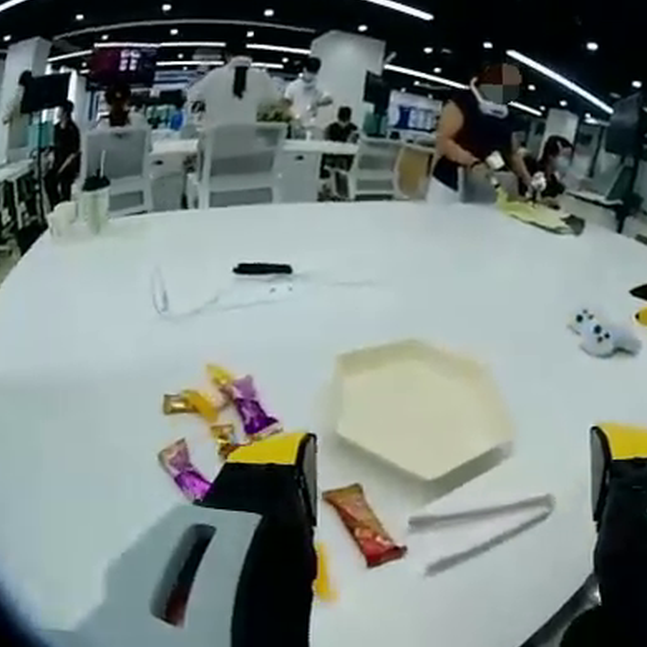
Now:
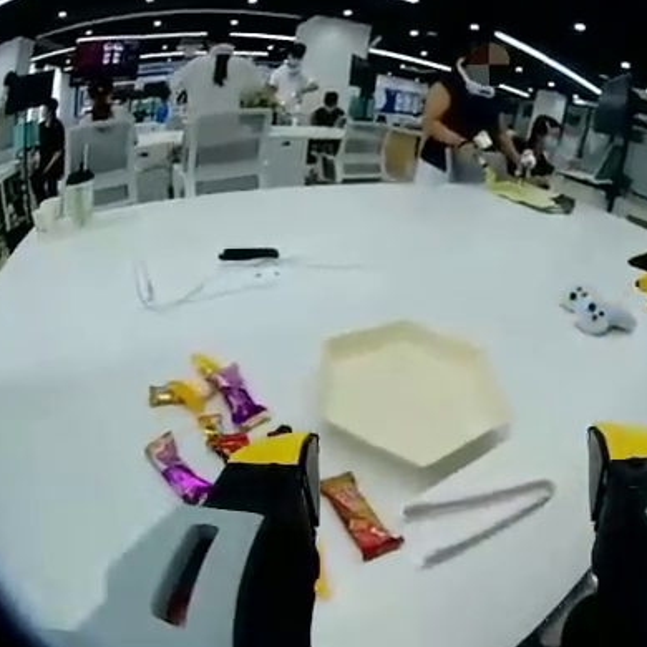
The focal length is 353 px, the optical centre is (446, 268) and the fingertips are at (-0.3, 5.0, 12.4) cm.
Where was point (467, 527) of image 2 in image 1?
[469, 539]
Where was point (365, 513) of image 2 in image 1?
[371, 522]
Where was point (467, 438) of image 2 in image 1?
[471, 454]
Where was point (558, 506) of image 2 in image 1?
[558, 521]
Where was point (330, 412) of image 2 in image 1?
[341, 426]
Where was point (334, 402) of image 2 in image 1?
[344, 416]
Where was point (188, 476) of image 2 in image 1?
[199, 482]
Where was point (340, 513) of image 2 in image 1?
[347, 522]
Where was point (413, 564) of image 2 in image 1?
[416, 572]
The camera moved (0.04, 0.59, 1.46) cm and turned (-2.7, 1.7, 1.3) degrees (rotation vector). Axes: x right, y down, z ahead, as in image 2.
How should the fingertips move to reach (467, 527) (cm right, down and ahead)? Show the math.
In image 1: (469, 539)
Lens distortion: too large to triangulate
Estimated depth ≈ 24.1 cm
Right of the camera ≈ 1.7 cm
Down from the camera ≈ 22.0 cm
Offset = (right, down, depth) - fingertips = (1.7, 22.0, 24.1) - (-0.3, 5.0, 12.4) = (2.0, 17.0, 11.7) cm
Would the fingertips close on that exact spot? no
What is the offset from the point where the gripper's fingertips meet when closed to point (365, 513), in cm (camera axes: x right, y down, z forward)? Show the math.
In image 1: (371, 522)
Lens distortion: too large to triangulate
Estimated depth ≈ 22.7 cm
Right of the camera ≈ -6.5 cm
Down from the camera ≈ 19.6 cm
Offset = (right, down, depth) - fingertips = (-6.5, 19.6, 22.7) - (-0.3, 5.0, 12.4) = (-6.2, 14.6, 10.3) cm
Would the fingertips close on that exact spot? no
